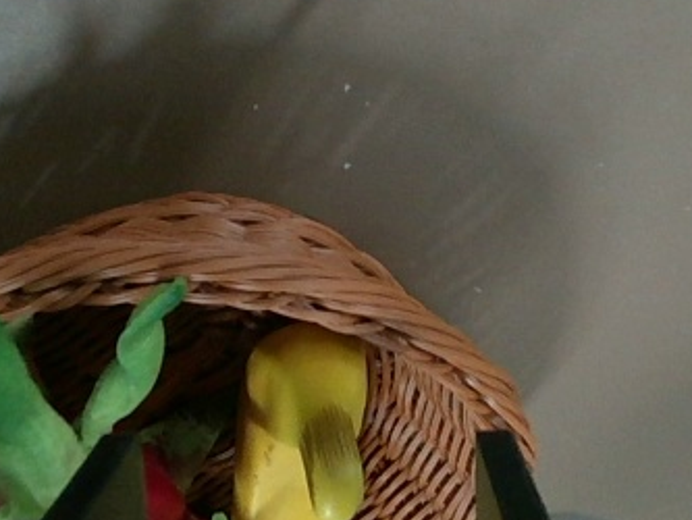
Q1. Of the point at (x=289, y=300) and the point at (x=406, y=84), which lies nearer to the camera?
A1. point at (x=289, y=300)

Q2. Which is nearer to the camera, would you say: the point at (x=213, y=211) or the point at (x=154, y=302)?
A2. point at (x=154, y=302)

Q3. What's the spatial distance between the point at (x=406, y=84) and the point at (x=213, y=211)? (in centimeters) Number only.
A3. 7.2

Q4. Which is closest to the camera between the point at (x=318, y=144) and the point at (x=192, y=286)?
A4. point at (x=192, y=286)

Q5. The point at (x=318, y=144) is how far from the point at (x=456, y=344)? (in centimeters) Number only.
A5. 7.6

